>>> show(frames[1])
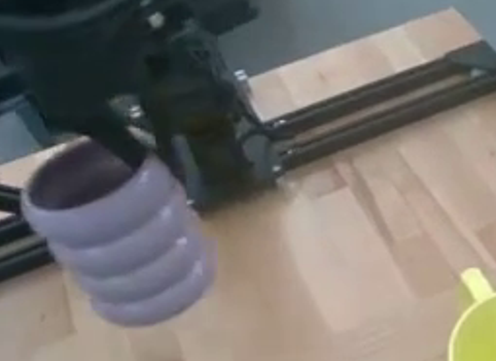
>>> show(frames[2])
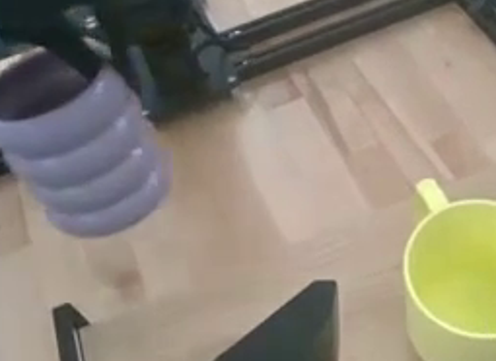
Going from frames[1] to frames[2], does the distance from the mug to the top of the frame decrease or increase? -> Decrease
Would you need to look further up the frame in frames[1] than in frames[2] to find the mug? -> No
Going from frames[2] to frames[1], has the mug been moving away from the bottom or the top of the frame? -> The top
